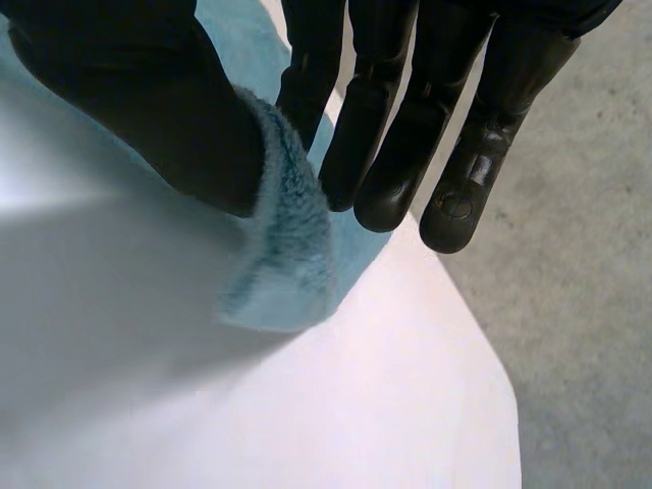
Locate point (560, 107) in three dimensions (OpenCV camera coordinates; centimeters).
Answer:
(29.9, -16.8, 49.8)

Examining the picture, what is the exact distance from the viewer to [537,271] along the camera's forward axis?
21.75 inches

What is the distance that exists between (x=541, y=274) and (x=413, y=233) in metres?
0.185

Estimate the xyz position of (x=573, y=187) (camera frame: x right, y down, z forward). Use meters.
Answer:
(0.323, -0.069, 0.513)

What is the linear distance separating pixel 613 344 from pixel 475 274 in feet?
0.652

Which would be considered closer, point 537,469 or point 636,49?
point 636,49

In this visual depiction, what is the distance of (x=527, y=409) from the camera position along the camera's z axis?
23.71 inches

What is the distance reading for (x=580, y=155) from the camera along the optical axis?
1.645 ft

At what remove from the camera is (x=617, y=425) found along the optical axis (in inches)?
21.92

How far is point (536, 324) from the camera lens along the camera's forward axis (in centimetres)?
56.9

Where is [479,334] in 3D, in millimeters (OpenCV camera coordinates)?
(228, 136, 581)

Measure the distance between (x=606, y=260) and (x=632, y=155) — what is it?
0.134 m

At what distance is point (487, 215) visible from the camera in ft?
1.844

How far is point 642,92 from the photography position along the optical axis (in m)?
0.463

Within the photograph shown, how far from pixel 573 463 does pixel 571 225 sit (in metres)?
0.362

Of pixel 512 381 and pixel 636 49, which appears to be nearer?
pixel 636 49

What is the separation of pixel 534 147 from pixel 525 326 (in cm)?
25.3

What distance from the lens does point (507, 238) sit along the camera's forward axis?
1.833 feet

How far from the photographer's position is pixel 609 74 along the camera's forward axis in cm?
47.1

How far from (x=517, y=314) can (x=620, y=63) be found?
13.37 inches
